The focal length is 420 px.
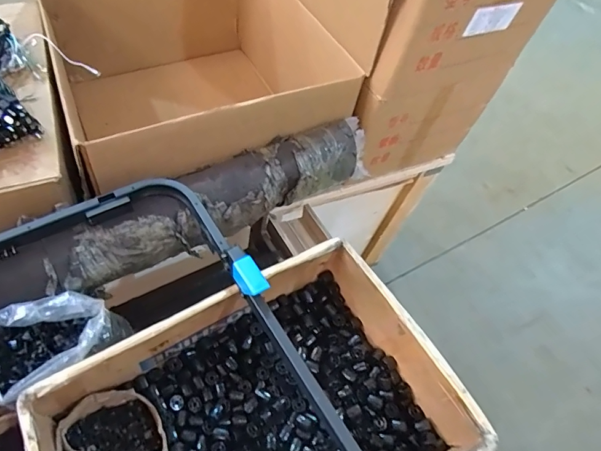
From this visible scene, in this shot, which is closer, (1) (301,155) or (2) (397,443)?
(2) (397,443)

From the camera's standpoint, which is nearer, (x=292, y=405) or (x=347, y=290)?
(x=292, y=405)

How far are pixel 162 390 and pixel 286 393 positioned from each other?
0.194 meters

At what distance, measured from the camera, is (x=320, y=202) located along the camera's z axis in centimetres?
103.6

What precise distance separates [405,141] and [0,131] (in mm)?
788

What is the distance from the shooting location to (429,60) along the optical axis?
77.1cm

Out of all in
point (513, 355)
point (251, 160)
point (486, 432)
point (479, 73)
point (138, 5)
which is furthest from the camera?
point (513, 355)

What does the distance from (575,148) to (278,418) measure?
2.100 m

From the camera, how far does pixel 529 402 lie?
1.527m

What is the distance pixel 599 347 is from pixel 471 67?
4.374 ft

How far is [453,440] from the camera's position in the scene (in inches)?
26.44

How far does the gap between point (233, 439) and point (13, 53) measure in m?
0.772

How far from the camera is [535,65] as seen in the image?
2272mm

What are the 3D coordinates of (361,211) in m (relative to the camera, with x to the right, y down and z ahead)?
(0.163, -0.039, 1.205)

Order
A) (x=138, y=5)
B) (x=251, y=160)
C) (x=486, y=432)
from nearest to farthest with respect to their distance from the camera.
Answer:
1. (x=486, y=432)
2. (x=251, y=160)
3. (x=138, y=5)

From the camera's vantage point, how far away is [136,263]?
2.148 ft

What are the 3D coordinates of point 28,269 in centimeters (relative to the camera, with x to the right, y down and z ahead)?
(-40.6, 6.7, 58.1)

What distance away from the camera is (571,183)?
210.9 cm

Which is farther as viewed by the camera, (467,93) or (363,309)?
(467,93)

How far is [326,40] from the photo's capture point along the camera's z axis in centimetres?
115.8

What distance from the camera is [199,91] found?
120.3cm

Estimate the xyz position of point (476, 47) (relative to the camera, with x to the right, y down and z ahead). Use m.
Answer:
(0.313, -0.324, 0.804)

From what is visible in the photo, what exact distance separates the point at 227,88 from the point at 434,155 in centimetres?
61.1
